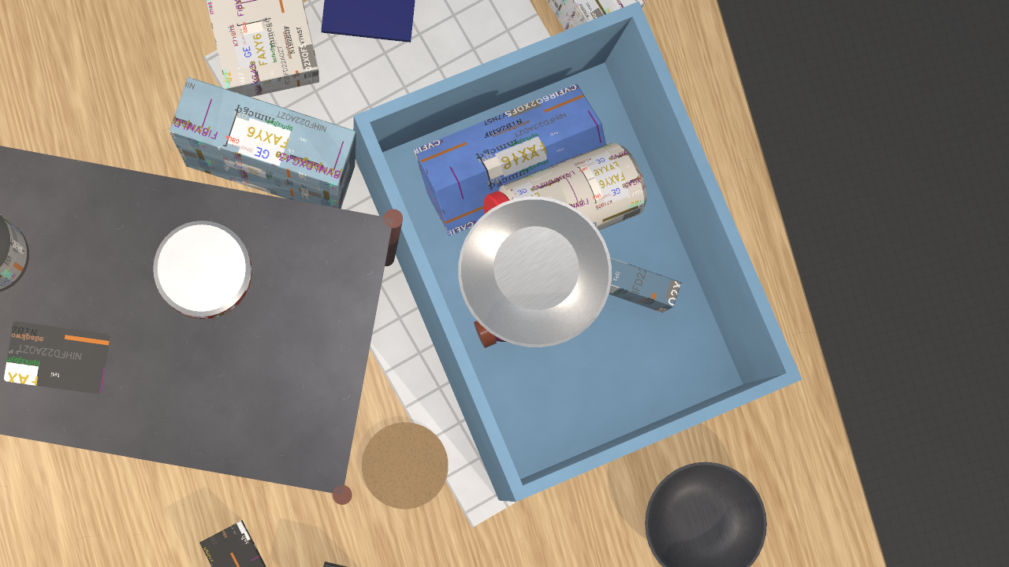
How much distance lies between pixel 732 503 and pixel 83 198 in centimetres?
76.7

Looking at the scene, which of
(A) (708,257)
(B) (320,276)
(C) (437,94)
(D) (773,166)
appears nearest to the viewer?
(B) (320,276)

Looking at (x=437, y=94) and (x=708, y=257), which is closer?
(x=437, y=94)

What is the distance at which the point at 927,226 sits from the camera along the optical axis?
2986mm

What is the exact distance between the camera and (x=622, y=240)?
2188 mm

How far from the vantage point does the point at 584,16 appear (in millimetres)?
2092

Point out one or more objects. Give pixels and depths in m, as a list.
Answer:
- coaster [404, 465]: 2.145 m
- plate [534, 272]: 2.041 m

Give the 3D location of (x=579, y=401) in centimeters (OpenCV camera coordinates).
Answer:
(8.0, 12.5, 216.7)

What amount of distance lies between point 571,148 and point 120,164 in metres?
0.478

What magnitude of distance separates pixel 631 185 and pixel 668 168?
0.200 feet

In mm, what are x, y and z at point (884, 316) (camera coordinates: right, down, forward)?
(550, 47, 2967)

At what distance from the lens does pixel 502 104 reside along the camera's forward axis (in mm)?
2193

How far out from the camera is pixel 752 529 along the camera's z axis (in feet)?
7.056

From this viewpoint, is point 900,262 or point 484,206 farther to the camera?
point 900,262

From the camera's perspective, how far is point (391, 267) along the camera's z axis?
2169 millimetres

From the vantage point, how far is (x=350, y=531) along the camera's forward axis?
213.9 cm

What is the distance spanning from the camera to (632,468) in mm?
2169

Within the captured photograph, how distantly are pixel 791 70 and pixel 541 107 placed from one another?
3.119ft
